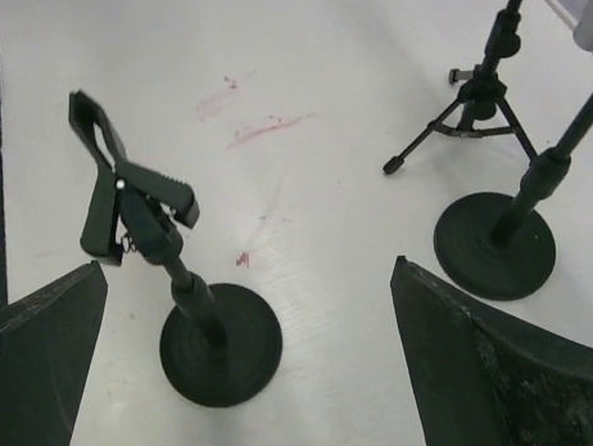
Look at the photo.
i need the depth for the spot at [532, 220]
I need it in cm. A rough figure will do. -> roughly 49 centimetres
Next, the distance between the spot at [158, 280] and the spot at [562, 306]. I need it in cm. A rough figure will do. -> roughly 38 centimetres
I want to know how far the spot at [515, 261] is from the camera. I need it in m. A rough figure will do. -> roughly 0.47 metres
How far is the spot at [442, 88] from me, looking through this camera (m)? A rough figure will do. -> roughly 0.60 metres
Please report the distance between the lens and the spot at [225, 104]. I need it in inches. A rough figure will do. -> roughly 23 inches
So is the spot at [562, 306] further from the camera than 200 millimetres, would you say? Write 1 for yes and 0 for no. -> 1
